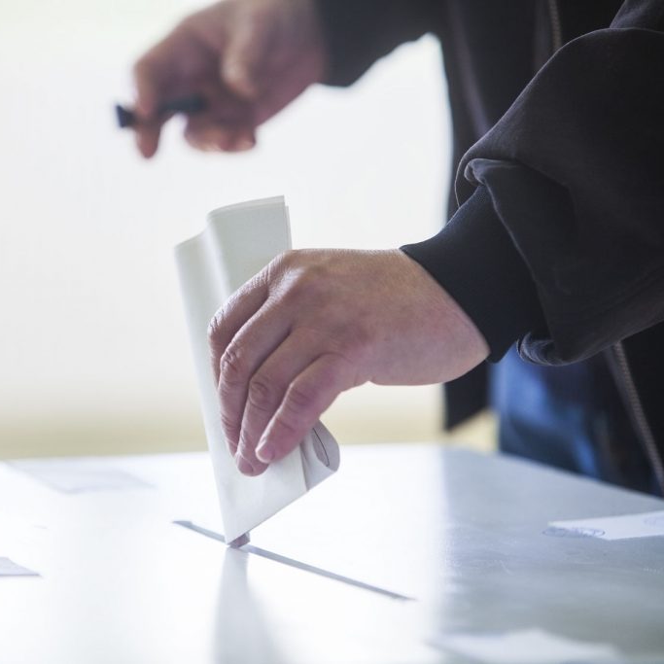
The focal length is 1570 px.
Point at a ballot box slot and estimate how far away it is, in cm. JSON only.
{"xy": [295, 564], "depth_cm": 81.0}
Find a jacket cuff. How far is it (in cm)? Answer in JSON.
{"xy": [482, 274], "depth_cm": 79.0}
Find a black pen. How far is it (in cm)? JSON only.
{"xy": [162, 109], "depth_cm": 119.1}
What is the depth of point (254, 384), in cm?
79.9
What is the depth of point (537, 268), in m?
0.77
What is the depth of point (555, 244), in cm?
77.4
